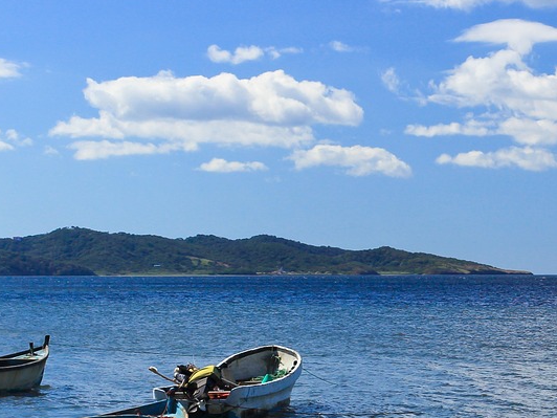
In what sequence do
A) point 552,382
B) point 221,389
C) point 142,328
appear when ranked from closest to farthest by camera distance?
point 221,389, point 552,382, point 142,328

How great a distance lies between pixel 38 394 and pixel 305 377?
10015mm

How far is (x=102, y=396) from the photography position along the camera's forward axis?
36161 mm

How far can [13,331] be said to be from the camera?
7418 cm

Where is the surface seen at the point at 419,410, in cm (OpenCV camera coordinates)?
(441, 633, 3002)

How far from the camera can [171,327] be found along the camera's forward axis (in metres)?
74.3

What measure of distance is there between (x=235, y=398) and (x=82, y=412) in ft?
20.4

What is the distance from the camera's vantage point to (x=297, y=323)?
3013 inches

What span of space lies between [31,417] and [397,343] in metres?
28.0

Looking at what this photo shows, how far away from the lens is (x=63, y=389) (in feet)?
127

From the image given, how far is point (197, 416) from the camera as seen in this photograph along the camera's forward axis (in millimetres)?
28626

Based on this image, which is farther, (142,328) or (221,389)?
(142,328)

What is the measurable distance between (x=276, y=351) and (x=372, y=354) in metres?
14.5

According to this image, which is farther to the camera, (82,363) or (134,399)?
(82,363)

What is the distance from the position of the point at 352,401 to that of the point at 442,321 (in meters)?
45.6

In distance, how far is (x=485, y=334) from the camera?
61983mm

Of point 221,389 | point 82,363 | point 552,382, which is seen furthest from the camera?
point 82,363

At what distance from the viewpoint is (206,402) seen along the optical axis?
2866 cm

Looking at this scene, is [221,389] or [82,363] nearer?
[221,389]

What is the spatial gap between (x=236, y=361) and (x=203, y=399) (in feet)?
18.1

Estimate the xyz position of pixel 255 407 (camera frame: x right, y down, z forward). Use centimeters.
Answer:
(-63, 591, 2922)

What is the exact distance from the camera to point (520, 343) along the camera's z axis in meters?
55.1

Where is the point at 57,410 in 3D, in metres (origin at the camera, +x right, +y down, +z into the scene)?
(-7.14, 6.60, 33.14)
